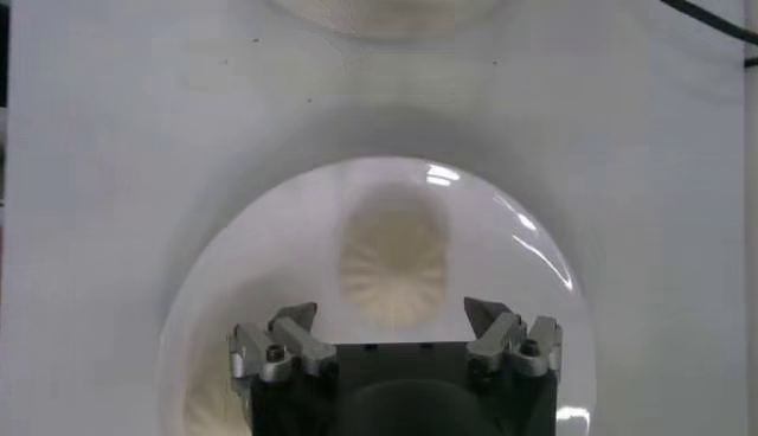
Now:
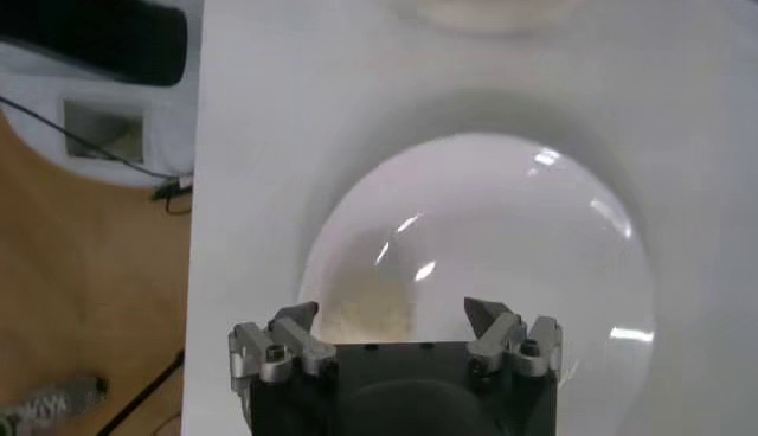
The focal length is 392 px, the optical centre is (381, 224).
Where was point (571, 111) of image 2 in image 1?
[479, 125]
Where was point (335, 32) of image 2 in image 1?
[196, 37]
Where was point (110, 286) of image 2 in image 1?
out of view
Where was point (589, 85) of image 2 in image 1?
[496, 96]
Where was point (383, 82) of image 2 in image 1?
[258, 96]
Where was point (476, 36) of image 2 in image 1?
[367, 41]
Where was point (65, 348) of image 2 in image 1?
out of view
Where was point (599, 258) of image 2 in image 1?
[522, 289]
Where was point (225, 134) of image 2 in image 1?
[50, 165]
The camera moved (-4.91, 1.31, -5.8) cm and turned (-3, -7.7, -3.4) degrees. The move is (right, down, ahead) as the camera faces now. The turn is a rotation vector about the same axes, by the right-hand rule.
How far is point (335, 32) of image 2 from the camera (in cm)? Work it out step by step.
Same point in image 1: (196, 37)
Lens distortion: small
Corrected for the turn = (196, 37) rotated by (3, 7.7, 3.4) degrees = (264, 12)
Shift in x = 264 - 335 = -71 px
Pixels from centre = 264 - 381 = -117 px
Depth = (focal length · move right - pixels from centre · move ahead) / shift = (392 · (-4.91) - (-117) · (-5.8)) / (-71) = (-1924.72 - 678.6) / (-71) = -2603.32 / (-71) = 36.7 cm
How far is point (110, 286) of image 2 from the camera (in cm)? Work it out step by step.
Same point in image 1: out of view, so can't triangulate
Depth ≈ 109.5 cm
